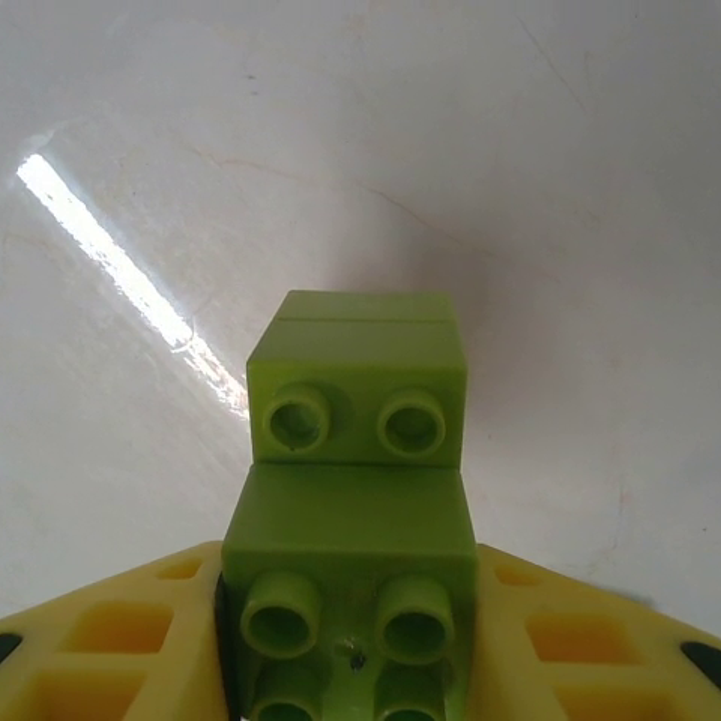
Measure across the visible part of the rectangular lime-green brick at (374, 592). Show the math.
Actual size ≈ 3.2 cm
Endpoints: (227, 592), (473, 592)
Apparent size = 473 − 227 = 246 px
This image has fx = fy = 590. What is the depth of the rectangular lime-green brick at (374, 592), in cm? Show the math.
Depth = focal length × actual size ÷ apparent size = 590 × 3.2 ÷ 246 = 7.7 cm
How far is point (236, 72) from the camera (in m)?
0.138
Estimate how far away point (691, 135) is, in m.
0.135
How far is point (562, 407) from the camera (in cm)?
16.3
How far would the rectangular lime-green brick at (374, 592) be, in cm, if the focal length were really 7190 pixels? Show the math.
Depth = focal length × actual size ÷ apparent size = 7190 × 3.2 ÷ 246 = 93.5 cm
